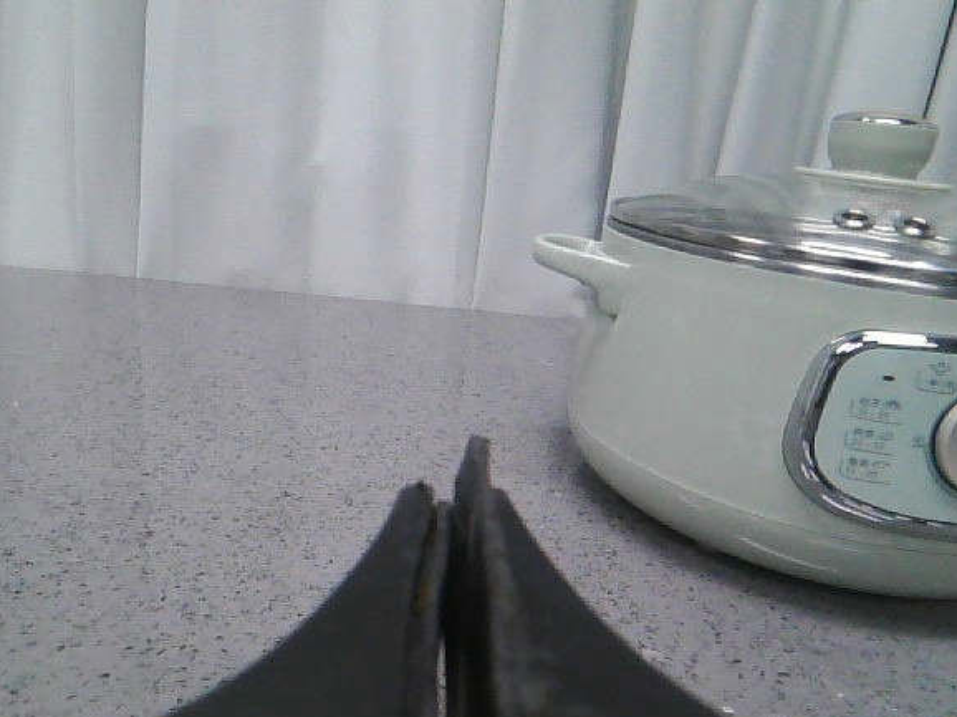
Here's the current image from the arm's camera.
Verify: width of the round knob @ (883, 143) > 1 centimetre? Reply YES or NO. YES
What's the depth to the round knob @ (883, 143)? Approximately 36.8 centimetres.
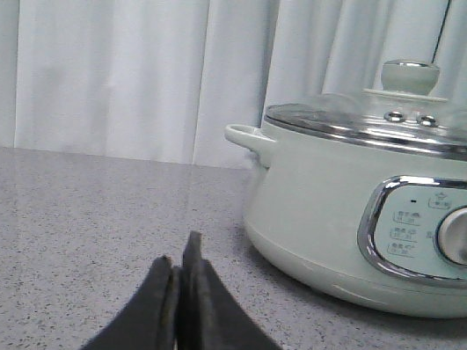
What's the depth to the round knob @ (410, 78)? Approximately 36.9 centimetres.
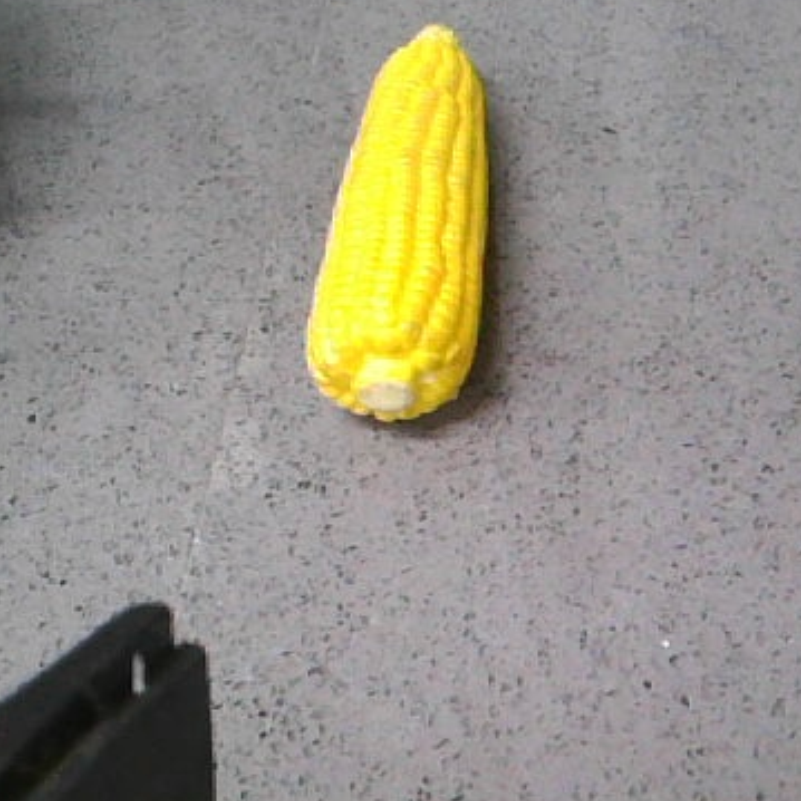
What's the depth to the corn @ (407, 233)? Approximately 33.0 centimetres.
